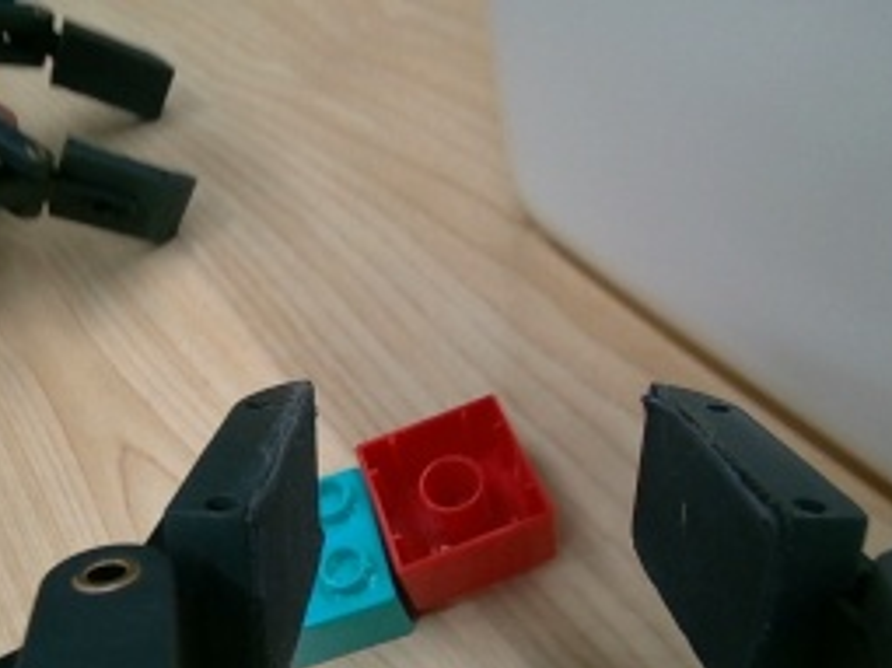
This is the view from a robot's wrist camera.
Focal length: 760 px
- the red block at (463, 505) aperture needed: 3.1 centimeters
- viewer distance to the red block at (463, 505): 14.6 centimeters
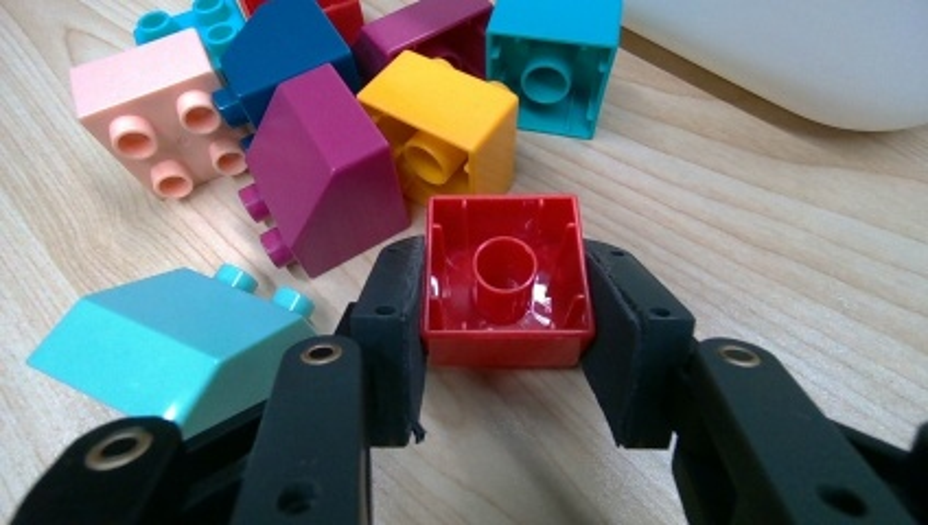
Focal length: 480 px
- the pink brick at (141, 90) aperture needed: 2.8 centimeters
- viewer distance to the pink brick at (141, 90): 11.0 centimeters
